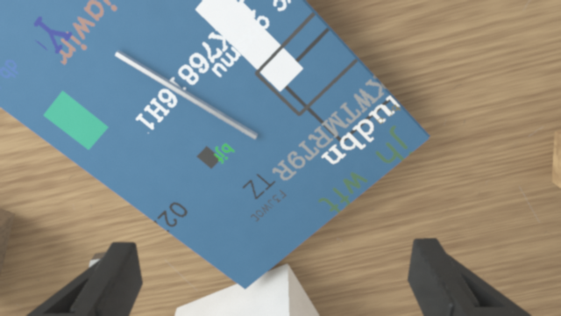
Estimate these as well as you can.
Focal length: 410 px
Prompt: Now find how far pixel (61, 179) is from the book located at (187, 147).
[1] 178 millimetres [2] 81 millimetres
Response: 2

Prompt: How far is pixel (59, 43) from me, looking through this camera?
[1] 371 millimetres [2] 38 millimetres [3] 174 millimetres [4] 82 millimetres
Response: 3

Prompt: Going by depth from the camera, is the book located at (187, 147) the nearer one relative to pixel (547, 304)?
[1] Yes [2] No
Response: 1

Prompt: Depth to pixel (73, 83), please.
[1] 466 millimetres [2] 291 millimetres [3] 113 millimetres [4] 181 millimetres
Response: 4

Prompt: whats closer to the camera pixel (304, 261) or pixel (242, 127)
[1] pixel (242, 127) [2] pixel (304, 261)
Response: 1

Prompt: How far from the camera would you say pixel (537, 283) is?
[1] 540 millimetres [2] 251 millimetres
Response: 2

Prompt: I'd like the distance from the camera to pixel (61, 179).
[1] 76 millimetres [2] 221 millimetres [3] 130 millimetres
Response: 2

